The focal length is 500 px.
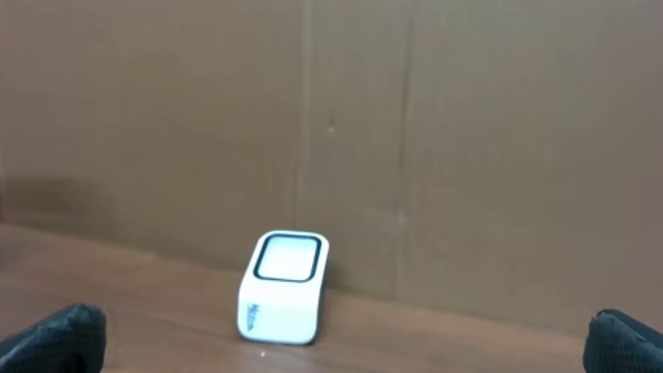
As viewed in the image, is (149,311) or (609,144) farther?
(149,311)

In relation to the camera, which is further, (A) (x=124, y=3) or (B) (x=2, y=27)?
(B) (x=2, y=27)

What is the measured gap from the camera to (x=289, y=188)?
0.711m

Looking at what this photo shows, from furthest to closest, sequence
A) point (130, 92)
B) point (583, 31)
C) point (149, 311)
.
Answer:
1. point (130, 92)
2. point (149, 311)
3. point (583, 31)

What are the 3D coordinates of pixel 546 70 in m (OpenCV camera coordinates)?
(0.242, -0.130, 0.546)

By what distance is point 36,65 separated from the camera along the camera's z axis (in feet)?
2.871

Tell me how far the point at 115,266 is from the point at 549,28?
674mm

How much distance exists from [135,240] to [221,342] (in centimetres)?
36.0

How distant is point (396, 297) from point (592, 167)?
29.6cm

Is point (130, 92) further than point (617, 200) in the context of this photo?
Yes

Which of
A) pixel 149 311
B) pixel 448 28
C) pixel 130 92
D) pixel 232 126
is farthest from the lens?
pixel 130 92

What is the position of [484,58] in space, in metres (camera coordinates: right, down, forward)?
(0.179, -0.150, 0.569)

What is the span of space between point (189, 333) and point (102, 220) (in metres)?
0.388

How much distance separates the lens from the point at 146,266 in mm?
766

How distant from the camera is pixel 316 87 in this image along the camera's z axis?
26.04 inches

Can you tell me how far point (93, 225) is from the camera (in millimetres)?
892

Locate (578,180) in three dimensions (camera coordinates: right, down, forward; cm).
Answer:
(28.1, -0.7, 55.9)

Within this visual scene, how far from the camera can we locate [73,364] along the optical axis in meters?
0.089

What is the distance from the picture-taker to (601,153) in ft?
1.781

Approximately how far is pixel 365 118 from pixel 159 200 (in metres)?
0.377

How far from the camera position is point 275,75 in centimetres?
68.2

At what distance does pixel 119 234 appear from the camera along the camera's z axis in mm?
869

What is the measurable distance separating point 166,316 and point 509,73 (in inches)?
19.60
